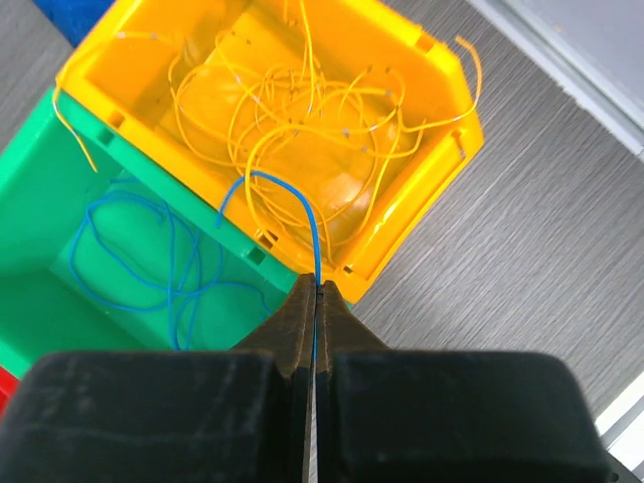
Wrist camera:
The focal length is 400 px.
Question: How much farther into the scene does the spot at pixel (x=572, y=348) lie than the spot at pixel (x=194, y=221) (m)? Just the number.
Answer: 0.07

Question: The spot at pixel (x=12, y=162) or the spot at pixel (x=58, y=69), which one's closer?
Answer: spot at pixel (x=12, y=162)

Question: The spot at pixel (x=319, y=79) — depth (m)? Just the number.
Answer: 0.25

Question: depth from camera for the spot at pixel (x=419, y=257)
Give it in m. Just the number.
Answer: 0.25

